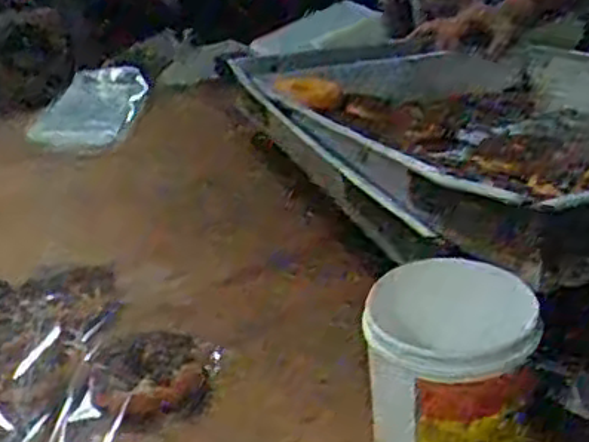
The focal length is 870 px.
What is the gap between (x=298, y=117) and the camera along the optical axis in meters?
0.88

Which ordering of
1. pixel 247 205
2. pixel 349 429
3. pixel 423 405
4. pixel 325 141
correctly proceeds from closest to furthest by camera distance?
pixel 423 405 → pixel 349 429 → pixel 325 141 → pixel 247 205

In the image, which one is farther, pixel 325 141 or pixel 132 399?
pixel 325 141

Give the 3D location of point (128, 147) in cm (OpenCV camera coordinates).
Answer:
(-22.5, -9.9, 116.7)

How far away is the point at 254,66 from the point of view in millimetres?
1186

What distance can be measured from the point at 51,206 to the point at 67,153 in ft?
0.27

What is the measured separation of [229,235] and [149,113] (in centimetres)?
20.0

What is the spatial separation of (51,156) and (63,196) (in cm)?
6.0

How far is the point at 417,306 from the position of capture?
549mm

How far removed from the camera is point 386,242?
77.4 cm

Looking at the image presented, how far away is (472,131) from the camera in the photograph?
3.298ft

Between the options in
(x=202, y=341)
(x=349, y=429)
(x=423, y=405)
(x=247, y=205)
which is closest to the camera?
(x=423, y=405)

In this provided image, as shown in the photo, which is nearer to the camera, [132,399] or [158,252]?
[132,399]

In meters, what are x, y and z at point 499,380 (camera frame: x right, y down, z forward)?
(0.122, 0.096, 0.527)

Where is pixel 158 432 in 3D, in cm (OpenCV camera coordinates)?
(-10.0, 15.5, 63.4)

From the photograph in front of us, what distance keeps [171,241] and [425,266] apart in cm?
66.8

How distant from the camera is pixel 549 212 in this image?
559 mm

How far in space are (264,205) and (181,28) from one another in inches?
12.03

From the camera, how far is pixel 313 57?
1121 millimetres

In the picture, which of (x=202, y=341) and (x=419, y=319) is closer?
(x=419, y=319)

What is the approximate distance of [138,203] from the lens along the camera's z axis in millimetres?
1211

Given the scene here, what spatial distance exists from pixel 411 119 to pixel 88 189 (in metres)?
0.47

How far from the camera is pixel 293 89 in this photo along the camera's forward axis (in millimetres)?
1032
